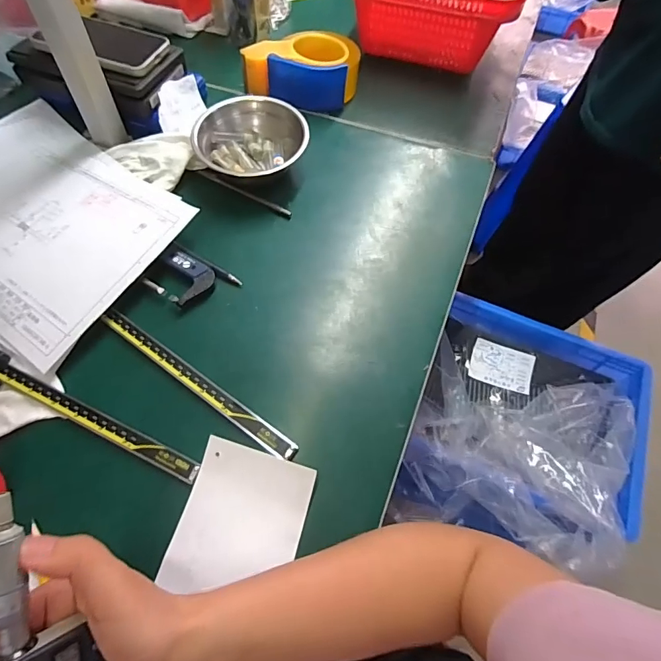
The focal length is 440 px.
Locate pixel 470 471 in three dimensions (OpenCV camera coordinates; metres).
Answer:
(0.197, 0.199, 0.661)

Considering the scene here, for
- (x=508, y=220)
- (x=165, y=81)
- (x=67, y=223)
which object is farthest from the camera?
(x=508, y=220)

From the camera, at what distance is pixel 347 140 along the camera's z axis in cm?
54.3

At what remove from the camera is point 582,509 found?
0.582 meters

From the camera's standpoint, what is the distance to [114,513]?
33.3 centimetres

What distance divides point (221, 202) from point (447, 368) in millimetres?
474

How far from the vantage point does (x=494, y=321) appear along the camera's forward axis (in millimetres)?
824

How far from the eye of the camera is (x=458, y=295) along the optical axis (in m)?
0.813

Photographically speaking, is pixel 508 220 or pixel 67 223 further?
pixel 508 220

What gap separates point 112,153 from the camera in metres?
0.492

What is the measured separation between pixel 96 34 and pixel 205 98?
0.964 ft

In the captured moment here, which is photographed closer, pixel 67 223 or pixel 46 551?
pixel 46 551

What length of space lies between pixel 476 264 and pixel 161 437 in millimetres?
989

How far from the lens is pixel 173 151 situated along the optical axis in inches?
19.02

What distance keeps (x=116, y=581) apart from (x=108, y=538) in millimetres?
128

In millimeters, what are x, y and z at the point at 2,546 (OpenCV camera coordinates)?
(-158, 103, 206)

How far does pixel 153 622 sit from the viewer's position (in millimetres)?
220

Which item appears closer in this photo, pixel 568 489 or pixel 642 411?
pixel 568 489

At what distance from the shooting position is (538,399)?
2.522 ft

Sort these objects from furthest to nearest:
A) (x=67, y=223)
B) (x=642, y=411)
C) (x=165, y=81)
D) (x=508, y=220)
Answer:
1. (x=508, y=220)
2. (x=642, y=411)
3. (x=165, y=81)
4. (x=67, y=223)

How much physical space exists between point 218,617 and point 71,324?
11.09 inches

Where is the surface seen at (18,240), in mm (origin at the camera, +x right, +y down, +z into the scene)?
(-323, -94, 424)

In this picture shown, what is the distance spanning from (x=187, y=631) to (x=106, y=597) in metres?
0.046
